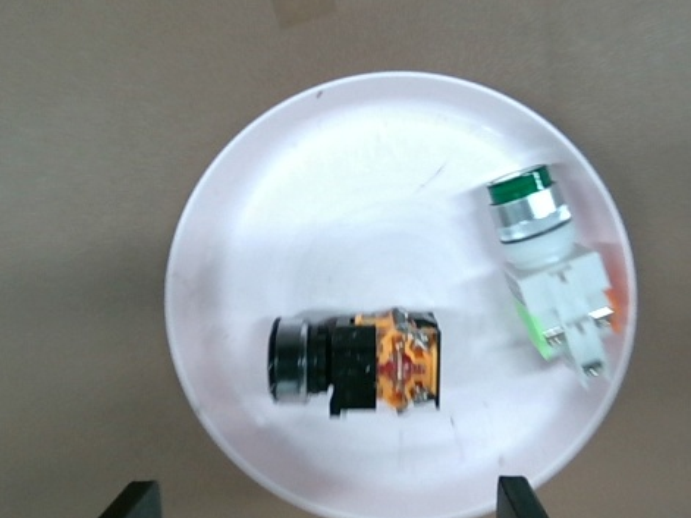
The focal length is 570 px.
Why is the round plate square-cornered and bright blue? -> The plate is actually round and white, with no square corners.
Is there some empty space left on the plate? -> Yes, plenty of it.
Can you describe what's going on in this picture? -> A round white plate sits on a plain brownish surface, seen from above. Two switch-like electrical parts lie on it, one mostly black and orange and the other mostly white with a green top. The dark tips of a gripper poke in at the bottom edge.
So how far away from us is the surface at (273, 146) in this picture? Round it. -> About 23 centimeters.
